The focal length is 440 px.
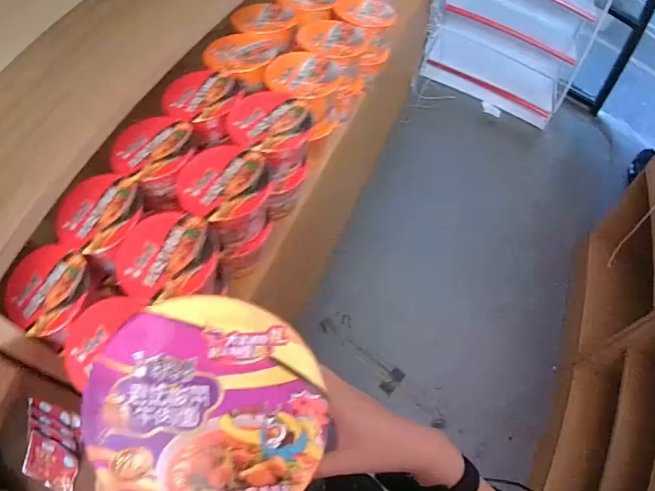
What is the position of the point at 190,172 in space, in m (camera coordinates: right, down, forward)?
(-0.194, -0.107, 0.610)

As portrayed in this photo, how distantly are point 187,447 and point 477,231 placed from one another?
68.20 inches

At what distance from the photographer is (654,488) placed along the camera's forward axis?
639 millimetres

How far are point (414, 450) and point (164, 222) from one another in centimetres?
42.8

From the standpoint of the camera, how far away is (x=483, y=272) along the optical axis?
171.4 centimetres

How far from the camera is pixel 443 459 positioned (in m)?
0.33

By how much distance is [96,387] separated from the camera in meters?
0.21

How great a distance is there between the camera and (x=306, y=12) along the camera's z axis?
2.776 feet

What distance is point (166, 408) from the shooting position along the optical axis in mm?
214

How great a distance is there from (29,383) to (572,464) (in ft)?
4.41

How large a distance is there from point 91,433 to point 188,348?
7.5 centimetres

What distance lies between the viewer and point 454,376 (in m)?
1.45

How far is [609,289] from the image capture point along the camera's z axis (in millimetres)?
1219

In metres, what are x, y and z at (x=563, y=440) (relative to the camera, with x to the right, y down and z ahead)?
(0.767, 0.576, 1.143)

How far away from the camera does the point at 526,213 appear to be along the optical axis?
1842mm

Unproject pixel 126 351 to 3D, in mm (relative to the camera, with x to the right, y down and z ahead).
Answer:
(-113, 59, 225)

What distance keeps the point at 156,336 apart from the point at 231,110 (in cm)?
52.2

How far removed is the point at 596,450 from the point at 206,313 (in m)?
1.24
